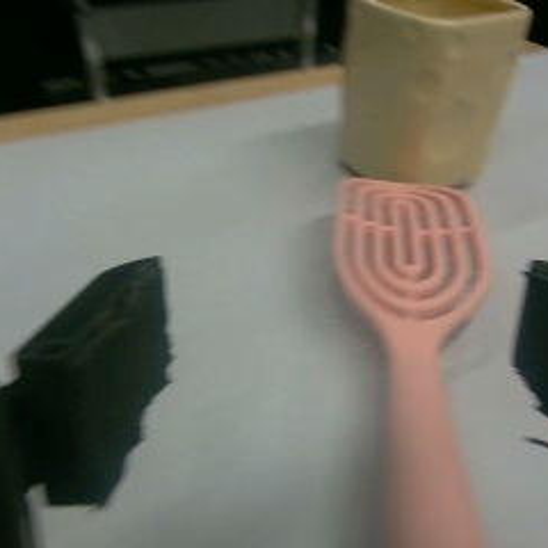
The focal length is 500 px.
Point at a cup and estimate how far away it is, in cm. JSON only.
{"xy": [432, 51], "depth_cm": 25.6}
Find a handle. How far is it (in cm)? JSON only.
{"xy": [432, 517], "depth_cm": 14.3}
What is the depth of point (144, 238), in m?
0.287
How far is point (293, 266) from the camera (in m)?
0.275
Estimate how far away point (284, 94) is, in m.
0.453
